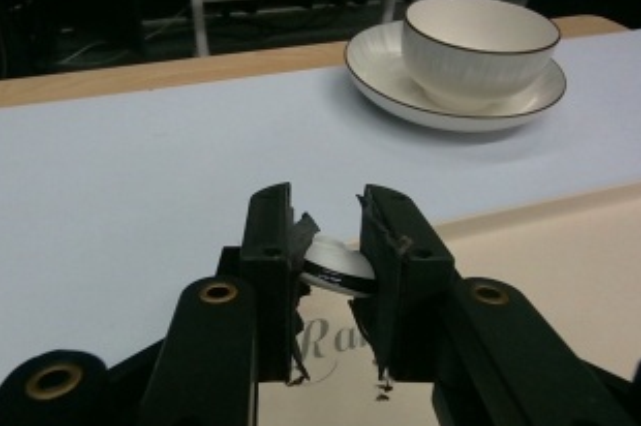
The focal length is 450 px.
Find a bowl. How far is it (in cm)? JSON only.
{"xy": [470, 75], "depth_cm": 31.6}
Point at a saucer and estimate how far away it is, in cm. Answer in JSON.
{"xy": [420, 112], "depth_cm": 32.6}
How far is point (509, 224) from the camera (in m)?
0.276
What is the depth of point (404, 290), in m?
0.078
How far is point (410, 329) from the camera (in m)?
0.080
